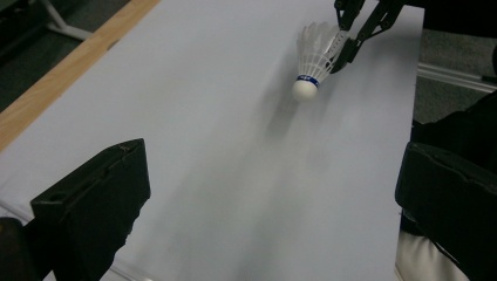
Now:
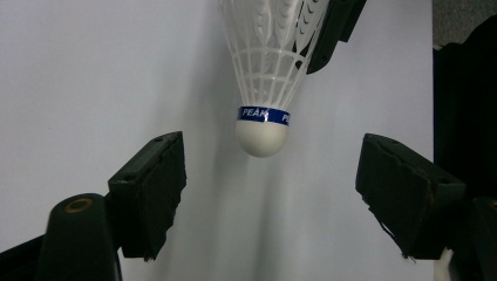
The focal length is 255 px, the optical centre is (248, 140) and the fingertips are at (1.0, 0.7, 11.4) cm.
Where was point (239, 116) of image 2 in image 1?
[297, 79]
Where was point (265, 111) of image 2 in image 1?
[309, 77]
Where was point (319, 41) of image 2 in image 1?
[338, 58]
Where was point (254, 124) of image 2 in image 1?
[303, 81]
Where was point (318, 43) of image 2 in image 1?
[338, 59]
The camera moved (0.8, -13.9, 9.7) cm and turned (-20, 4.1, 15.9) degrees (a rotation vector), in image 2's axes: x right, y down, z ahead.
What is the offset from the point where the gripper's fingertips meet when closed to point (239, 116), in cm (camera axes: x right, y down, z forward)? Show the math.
Same point in image 1: (297, 79)
Lens distortion: small
With the camera's turn undone = (297, 79) rotated by (20, -4.1, -15.9) degrees = (250, -37)
Shift in y = -37 − 116 = -153 px
Pixels from centre = -37 − 140 = -177 px
Depth = (focal length × move down − pixels from centre × move ahead) / shift = (255 × (-13.9) − (-177) × 9.7) / (-153) = (-3544.5 − (-1716.9)) / (-153) = -1827.6 / (-153) = 11.9 cm
Right of the camera = (x − centre x) × depth / focal length = (239 − 248) × 11.9 / 255 = -0.4 cm
Down from the camera = (y − centre y) × depth / focal length = (116 − 140) × 11.9 / 255 = -1.1 cm
Offset = (right, down, depth) − fingertips = (-0.4, -1.1, 11.9) − (1.0, 0.7, 11.4) = (-1.4, -1.8, 0.5) cm
Is that point where the fingertips would close? maybe
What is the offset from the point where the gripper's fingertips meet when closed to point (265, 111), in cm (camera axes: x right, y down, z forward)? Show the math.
Same point in image 1: (309, 77)
Lens distortion: small
With the camera's turn undone = (309, 77) rotated by (20, -4.1, -15.9) degrees = (263, -44)
Shift in y = -44 − 111 = -155 px
Pixels from centre = -44 − 140 = -184 px
Depth = (focal length × move down − pixels from centre × move ahead) / shift = (255 × (-13.9) − (-184) × 9.7) / (-155) = (-3544.5 − (-1784.8)) / (-155) = -1759.7 / (-155) = 11.4 cm
Right of the camera = (x − centre x) × depth / focal length = (265 − 248) × 11.4 / 255 = 0.8 cm
Down from the camera = (y − centre y) × depth / focal length = (111 − 140) × 11.4 / 255 = -1.3 cm
Offset = (right, down, depth) − fingertips = (0.8, -1.3, 11.4) − (1.0, 0.7, 11.4) = (-0.2, -2.0, 0.0) cm
Is that point where the fingertips would close? no
